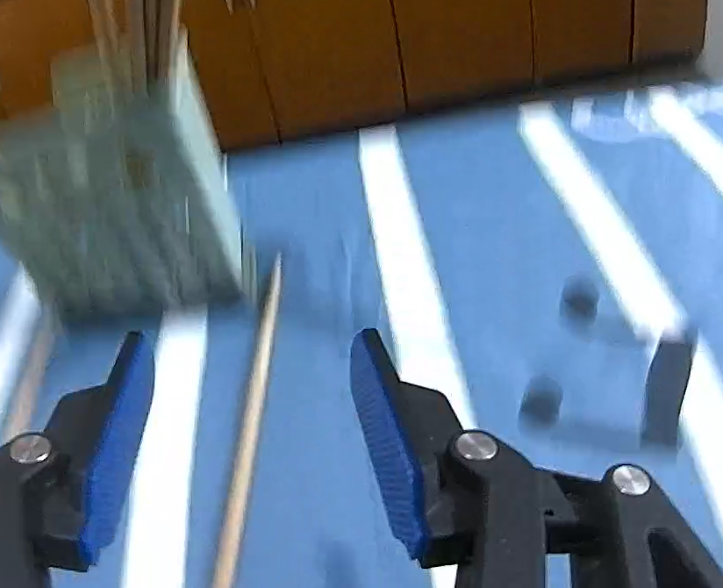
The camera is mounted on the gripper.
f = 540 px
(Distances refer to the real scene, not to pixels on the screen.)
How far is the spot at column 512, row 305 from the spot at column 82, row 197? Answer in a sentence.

That's roughly 22.5 cm.

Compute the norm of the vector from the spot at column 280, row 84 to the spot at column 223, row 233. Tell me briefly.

Approximately 120.7 cm.

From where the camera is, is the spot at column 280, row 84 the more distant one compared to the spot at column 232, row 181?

yes

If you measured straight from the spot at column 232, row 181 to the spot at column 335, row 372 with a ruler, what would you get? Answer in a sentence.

I get 18.9 cm.

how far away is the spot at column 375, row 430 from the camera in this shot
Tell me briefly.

10.5 cm or so.

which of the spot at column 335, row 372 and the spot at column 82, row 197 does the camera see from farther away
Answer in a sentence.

The spot at column 335, row 372 is the farther one.

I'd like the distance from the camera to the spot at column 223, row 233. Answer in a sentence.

It's roughly 26.8 cm from the lens.

